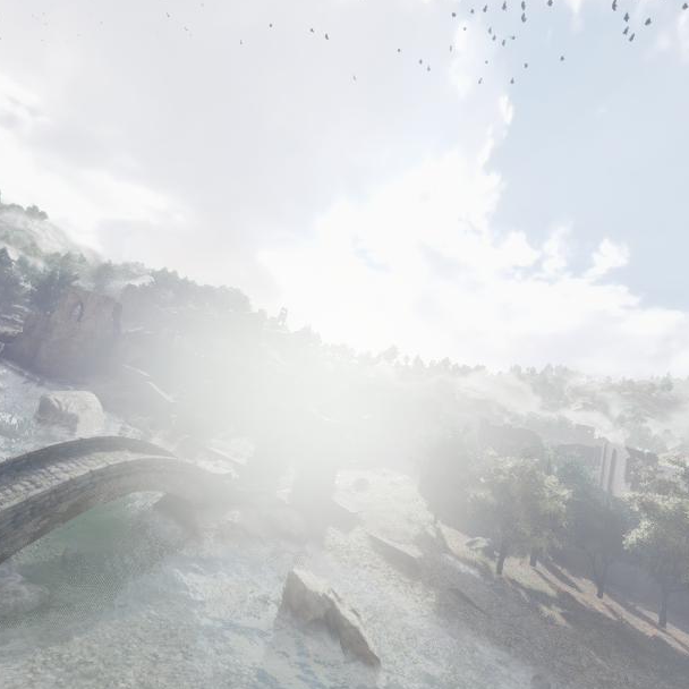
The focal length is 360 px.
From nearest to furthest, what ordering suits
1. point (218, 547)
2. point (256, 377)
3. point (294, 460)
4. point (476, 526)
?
point (218, 547) → point (476, 526) → point (294, 460) → point (256, 377)

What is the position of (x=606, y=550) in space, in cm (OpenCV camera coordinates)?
(1989, 1566, 2743)

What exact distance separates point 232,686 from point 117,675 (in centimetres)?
385

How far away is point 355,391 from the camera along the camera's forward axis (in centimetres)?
7880

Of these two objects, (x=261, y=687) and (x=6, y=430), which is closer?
(x=261, y=687)

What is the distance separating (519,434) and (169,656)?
67.3 metres

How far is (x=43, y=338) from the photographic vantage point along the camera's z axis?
48.5 meters

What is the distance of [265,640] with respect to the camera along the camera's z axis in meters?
16.0

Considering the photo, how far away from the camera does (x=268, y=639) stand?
16.1 m

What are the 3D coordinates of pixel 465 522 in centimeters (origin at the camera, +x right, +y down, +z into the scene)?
(1155, 1715, 3473)

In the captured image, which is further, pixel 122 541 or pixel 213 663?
pixel 122 541

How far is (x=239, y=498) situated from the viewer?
24.0 metres

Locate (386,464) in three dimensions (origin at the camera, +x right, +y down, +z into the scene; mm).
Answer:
(6484, 18323, 55287)

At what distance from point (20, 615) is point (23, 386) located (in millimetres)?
37536

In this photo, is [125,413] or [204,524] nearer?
[204,524]

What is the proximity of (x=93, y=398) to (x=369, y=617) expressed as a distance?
111 ft

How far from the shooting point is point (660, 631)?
2462cm

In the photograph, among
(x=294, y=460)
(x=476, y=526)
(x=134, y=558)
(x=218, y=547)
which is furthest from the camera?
(x=294, y=460)

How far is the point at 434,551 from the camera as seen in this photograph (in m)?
26.0

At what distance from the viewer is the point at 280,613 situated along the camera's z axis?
16193mm

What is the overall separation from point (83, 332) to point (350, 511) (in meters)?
41.6

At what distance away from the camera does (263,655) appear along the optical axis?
15.0m

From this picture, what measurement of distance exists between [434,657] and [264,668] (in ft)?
27.1
